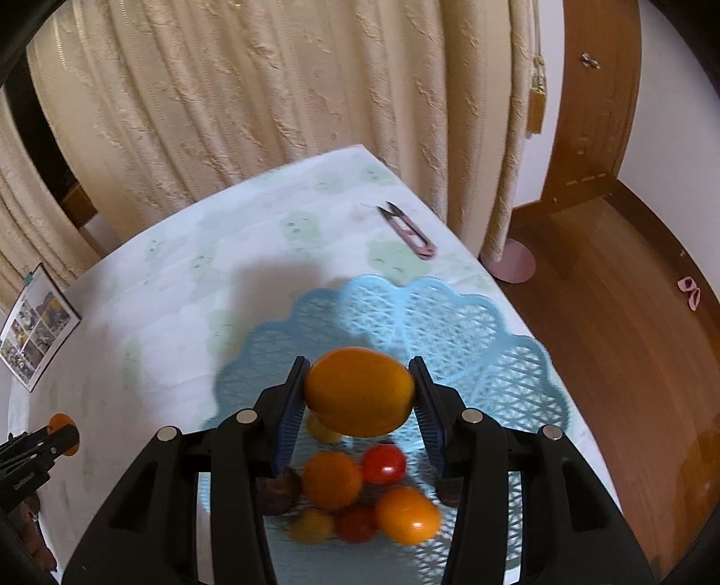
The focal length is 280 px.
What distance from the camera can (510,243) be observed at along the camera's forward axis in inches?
45.35

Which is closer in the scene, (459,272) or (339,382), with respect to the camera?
(339,382)

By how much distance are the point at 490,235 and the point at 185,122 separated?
3.427 ft

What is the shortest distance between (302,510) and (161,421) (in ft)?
0.556

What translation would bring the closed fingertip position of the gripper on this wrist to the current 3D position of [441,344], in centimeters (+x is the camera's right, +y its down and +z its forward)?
(5.5, -0.3, 5.0)

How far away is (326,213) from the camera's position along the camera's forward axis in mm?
321

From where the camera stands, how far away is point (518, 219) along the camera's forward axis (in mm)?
1186

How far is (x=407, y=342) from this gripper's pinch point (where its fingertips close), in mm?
68

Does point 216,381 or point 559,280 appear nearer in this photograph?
point 216,381

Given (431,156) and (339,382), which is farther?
(431,156)

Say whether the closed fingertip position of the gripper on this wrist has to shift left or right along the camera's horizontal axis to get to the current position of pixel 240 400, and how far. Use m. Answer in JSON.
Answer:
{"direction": "left", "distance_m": 0.076}

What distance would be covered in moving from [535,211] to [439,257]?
133.1cm

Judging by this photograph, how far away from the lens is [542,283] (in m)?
1.025

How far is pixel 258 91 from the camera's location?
442 millimetres

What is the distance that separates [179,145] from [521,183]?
1286mm

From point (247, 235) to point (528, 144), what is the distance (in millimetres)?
1121

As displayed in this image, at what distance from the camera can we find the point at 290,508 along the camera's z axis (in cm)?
12.3

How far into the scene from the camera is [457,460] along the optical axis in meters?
0.061

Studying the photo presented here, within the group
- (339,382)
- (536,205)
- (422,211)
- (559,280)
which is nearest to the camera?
(339,382)

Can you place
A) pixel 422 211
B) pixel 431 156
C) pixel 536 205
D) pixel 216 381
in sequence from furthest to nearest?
1. pixel 536 205
2. pixel 431 156
3. pixel 422 211
4. pixel 216 381

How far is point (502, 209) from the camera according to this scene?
827 mm

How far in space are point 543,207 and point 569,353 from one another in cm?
80.1

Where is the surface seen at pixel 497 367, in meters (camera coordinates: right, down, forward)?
(0.088, 0.046, 0.154)

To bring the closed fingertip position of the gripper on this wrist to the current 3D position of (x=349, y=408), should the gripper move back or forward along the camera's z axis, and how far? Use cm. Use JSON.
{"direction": "back", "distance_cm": 3.7}

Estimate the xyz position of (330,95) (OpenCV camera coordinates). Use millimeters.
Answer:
(-66, -483, 542)

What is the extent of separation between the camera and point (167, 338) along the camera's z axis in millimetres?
251

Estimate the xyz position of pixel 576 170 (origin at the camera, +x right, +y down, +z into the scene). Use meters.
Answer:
(1.205, -0.687, 1.047)
